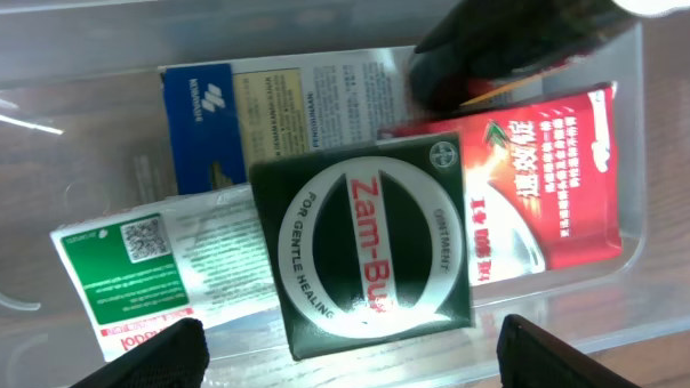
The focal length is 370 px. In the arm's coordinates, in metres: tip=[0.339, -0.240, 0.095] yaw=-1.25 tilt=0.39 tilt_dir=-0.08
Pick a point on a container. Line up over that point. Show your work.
Container: at (57, 178)
Spot straight below the gripper: (333, 316)
Gap right in the image: about -0.120 m
Gap up in the image: about 0.038 m
Image right, in the arm's axes = (cos(yaw), sin(yaw)) = (cos(-1.25), sin(-1.25)) = (0.315, -0.949)
Image up, in the arm's axes = (-sin(yaw), cos(yaw)) = (0.949, 0.315)
Move = gap right * image right + gap up * image up = -0.120 * (0.315, -0.949) + 0.038 * (0.949, 0.315) = (-0.002, 0.126) m
Target = tip + move = (0.339, -0.240) + (-0.002, 0.126) = (0.337, -0.114) m
Length of the move = sqrt((-0.002)^2 + 0.126^2) = 0.126 m
Lined up to begin with (within 0.02 m)? 0.126 >= 0.02, so no
